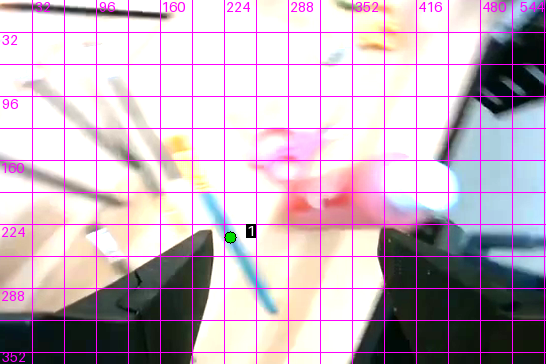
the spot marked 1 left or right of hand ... left
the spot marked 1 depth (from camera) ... 29.5 cm
